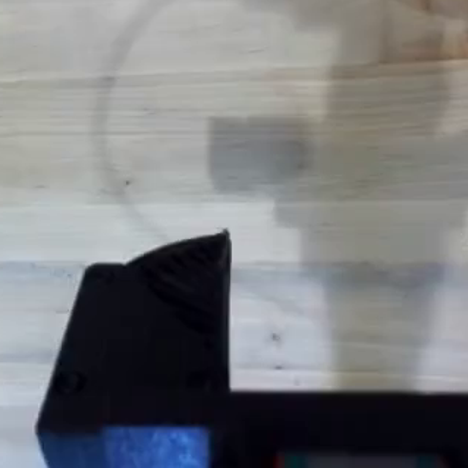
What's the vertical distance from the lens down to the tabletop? 36.4cm
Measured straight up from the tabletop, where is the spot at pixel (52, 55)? 0.0cm
